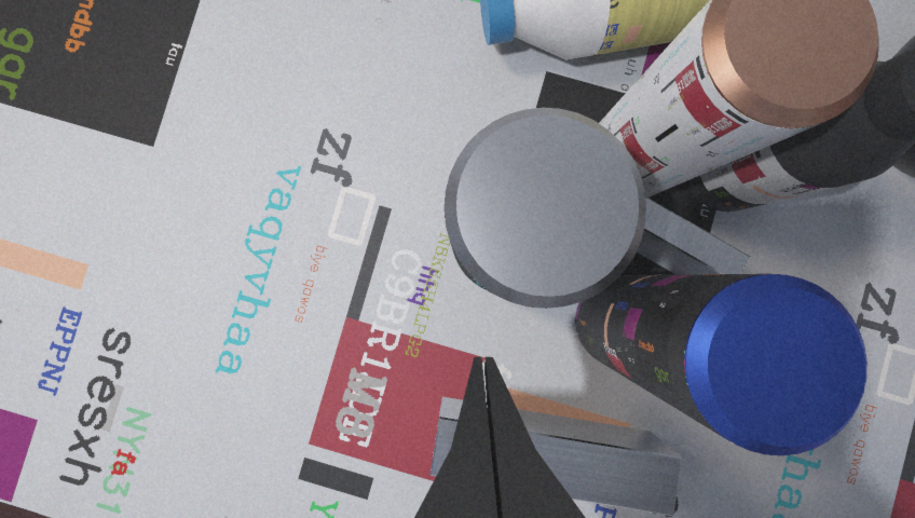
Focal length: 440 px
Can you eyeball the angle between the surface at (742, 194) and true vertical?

around 0°

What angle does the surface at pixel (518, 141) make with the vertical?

around 90°

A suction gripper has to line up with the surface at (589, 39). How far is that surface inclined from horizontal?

around 72°

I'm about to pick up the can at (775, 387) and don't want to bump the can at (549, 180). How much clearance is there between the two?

around 0.9 in

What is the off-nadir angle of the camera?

around 2°

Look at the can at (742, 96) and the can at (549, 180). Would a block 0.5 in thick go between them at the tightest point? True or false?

true

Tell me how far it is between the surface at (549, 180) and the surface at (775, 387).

around 3.5 in

